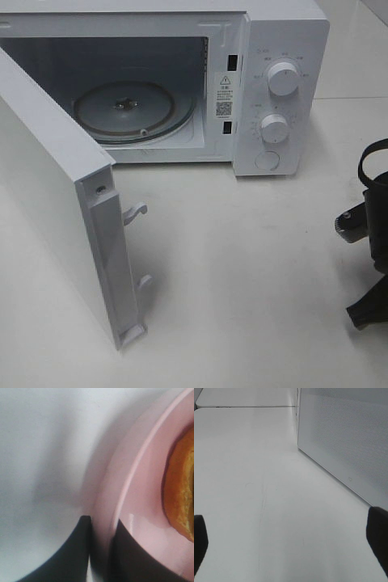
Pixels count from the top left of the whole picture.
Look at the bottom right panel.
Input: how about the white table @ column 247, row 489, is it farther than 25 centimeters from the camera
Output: yes
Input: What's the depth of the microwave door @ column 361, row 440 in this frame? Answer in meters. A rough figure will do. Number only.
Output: 0.37
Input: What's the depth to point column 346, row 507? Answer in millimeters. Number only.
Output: 426
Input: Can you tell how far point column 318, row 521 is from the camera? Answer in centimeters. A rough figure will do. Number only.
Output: 40
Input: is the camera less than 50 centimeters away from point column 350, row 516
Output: yes
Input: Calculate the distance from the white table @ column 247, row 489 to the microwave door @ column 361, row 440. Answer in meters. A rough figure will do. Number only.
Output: 0.21
